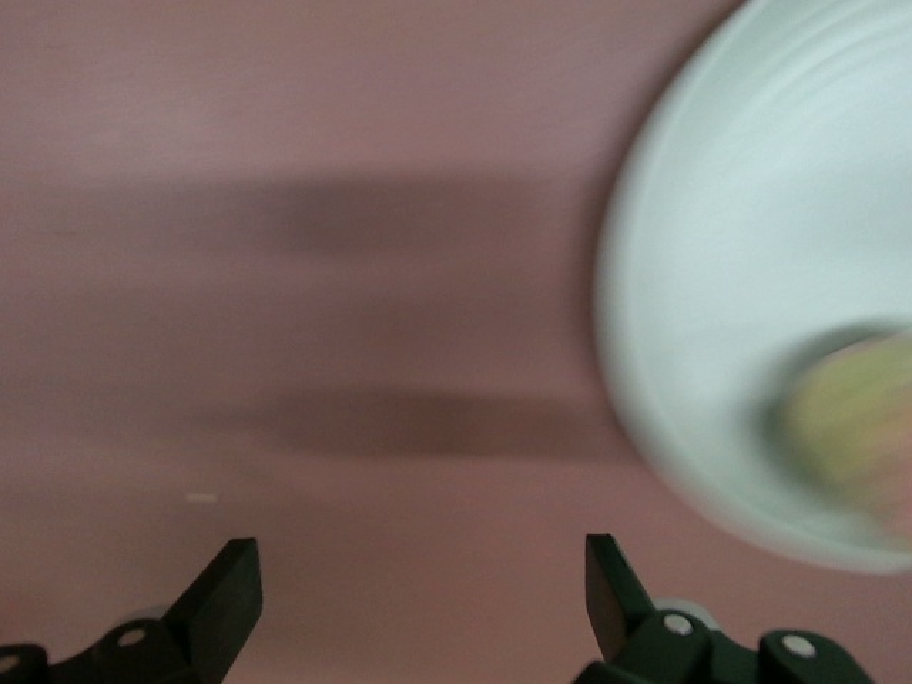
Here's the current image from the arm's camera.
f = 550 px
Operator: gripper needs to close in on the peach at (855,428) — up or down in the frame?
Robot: up
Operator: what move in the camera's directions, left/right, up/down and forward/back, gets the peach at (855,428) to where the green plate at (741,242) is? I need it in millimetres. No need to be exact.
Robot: 35 millimetres left, 67 millimetres up and 11 millimetres forward
